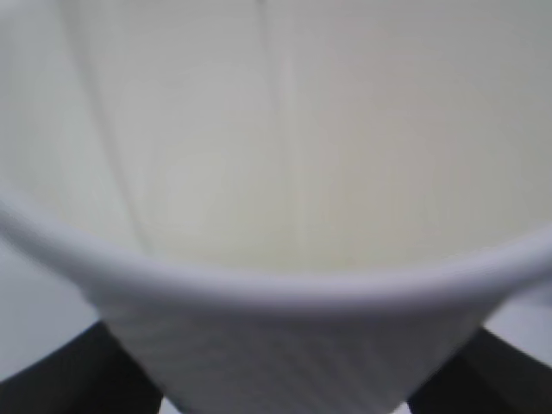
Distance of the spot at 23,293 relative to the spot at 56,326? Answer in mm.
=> 54mm.
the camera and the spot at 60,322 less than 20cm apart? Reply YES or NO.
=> NO.
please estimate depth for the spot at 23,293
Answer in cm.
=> 38.2cm.
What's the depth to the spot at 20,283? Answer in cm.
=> 39.3cm.
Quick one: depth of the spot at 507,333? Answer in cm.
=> 32.5cm.
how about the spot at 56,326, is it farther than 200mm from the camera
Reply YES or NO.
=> YES.
